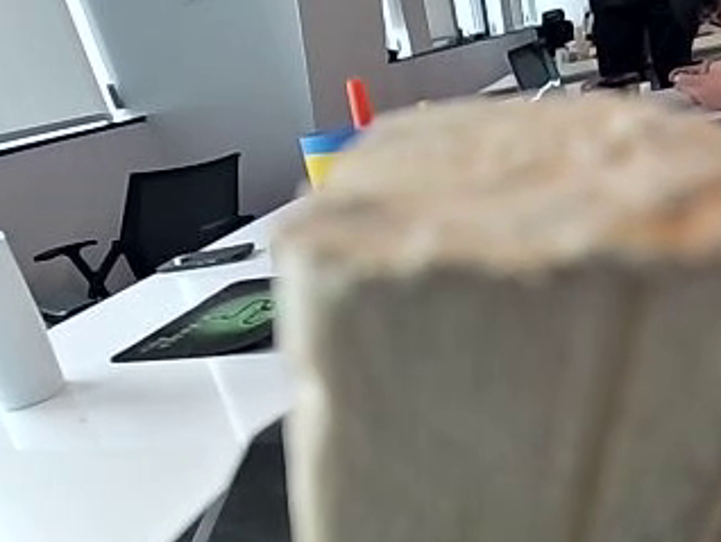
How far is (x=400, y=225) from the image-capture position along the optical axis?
0.05m

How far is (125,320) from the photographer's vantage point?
0.84m

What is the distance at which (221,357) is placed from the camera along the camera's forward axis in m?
0.65

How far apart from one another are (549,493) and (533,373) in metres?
0.01

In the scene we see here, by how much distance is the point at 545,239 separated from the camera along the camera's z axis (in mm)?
46

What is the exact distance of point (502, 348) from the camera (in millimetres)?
46

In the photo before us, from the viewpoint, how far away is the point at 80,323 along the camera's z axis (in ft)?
2.87

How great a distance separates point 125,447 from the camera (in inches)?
20.70

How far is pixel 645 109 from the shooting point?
0.06m

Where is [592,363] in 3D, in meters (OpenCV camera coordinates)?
(0.016, 0.006, 0.046)

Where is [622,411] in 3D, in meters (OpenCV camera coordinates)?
(0.019, 0.010, 0.046)

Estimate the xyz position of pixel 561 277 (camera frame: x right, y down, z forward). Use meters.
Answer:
(0.013, 0.000, 0.044)

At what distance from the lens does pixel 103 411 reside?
23.80 inches
